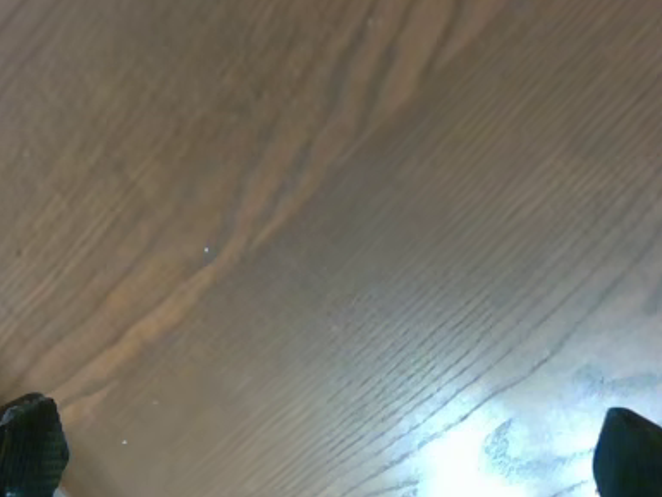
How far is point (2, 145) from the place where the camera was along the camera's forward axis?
0.370 m

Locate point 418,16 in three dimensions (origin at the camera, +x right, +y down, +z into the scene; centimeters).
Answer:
(4.8, -12.6, 30.2)

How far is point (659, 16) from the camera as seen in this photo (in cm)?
27.9

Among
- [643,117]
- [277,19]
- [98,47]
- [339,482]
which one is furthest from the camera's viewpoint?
[339,482]

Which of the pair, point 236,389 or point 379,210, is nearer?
point 379,210

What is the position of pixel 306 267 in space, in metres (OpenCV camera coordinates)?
(-0.015, 0.011, 0.343)

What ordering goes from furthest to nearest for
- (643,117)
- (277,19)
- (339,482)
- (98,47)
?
1. (339,482)
2. (98,47)
3. (277,19)
4. (643,117)

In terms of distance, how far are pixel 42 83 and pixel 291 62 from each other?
16.8 centimetres

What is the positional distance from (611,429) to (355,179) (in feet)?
0.813

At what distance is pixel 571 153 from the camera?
300mm

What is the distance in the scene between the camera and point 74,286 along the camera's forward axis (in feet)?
1.245

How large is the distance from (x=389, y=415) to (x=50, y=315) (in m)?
0.244

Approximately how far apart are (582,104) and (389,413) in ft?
0.692

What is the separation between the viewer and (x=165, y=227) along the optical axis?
1.171 feet

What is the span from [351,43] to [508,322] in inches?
7.17

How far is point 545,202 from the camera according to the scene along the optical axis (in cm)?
30.7

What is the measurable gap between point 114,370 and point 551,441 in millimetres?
288

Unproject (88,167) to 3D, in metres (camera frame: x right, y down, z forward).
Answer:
(-0.158, -0.053, 0.360)

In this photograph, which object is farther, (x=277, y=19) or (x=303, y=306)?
(x=303, y=306)

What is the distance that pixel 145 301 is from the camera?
371mm

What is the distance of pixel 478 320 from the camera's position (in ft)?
1.075

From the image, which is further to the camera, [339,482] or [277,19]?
[339,482]

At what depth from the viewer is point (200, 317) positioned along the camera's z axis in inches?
14.33
